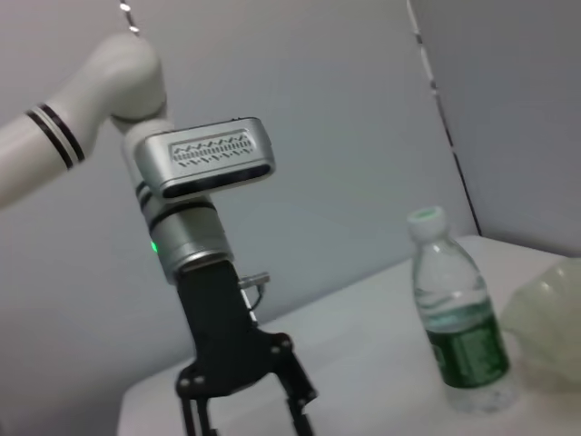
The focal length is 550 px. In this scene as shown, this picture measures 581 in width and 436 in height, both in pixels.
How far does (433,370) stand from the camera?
0.554 m

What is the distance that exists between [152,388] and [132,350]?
8.5cm

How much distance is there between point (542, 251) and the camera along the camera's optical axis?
2.409ft

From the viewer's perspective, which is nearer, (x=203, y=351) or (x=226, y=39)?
(x=203, y=351)

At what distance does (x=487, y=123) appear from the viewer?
76.7 centimetres

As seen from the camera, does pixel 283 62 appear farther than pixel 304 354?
Yes

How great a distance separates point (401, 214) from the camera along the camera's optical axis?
2.928 ft

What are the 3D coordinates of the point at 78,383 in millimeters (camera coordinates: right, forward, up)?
(-322, 820, -243)

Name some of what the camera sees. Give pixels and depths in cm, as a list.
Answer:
- fruit plate (548, 304): 51.8 cm

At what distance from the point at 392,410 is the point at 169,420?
0.289m

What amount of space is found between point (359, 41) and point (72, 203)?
0.486 m

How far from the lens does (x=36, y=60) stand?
2.492 feet

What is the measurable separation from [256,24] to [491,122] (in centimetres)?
36.4

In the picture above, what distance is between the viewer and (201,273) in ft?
1.321

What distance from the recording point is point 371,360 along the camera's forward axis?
61.9cm

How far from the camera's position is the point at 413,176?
2.911ft

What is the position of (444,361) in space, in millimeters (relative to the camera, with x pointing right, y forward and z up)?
(122, 458, -117)

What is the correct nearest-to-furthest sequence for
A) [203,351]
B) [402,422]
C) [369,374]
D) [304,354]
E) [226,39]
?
[203,351] → [402,422] → [369,374] → [304,354] → [226,39]
